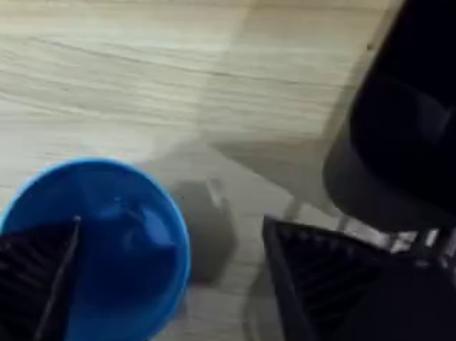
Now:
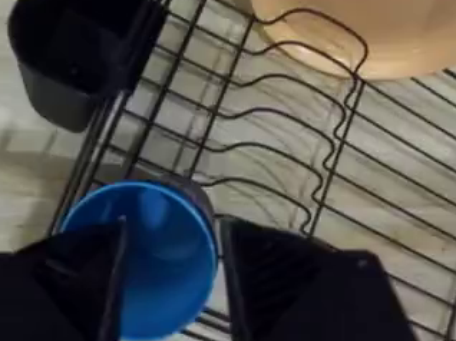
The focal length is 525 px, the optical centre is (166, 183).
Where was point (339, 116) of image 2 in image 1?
out of view
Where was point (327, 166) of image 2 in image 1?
out of view
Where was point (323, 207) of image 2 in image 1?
out of view
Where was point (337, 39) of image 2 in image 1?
out of view
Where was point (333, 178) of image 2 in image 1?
out of view
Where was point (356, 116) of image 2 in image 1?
out of view
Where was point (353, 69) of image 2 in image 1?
out of view
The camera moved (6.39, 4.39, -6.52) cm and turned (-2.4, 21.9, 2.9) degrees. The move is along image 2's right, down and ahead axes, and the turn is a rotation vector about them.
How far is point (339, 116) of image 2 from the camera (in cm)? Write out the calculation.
Match in image 1: out of view, so can't triangulate
Estimated depth ≈ 44.5 cm
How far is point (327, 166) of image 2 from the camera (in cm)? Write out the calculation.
Match in image 1: out of view, so can't triangulate
Estimated depth ≈ 43.2 cm
